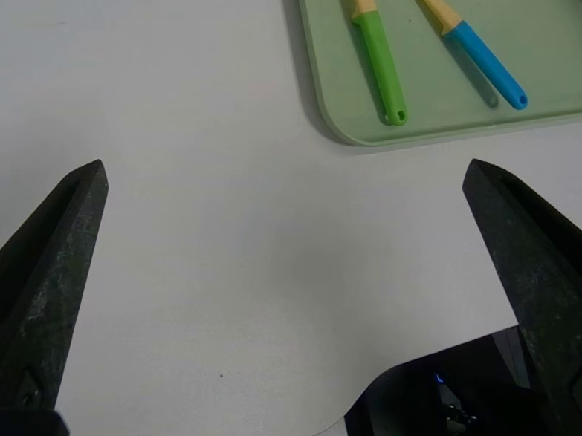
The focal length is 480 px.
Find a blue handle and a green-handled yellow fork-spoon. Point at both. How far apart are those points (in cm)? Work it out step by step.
Blue handle: at (464, 35), depth ~ 33.6 cm
Green-handled yellow fork-spoon: at (371, 27), depth ~ 31.3 cm
Offset across the image ~ 7.2 cm
Depth offset = 33.6 - 31.3 = 2.3 cm
Distance = sqrt(offset across the image**2 + depth offset**2) = sqrt(7.2**2 + 2.3**2) = 7.6 cm
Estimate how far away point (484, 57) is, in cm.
33.7
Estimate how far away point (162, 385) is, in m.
0.27
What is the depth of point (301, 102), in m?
0.31
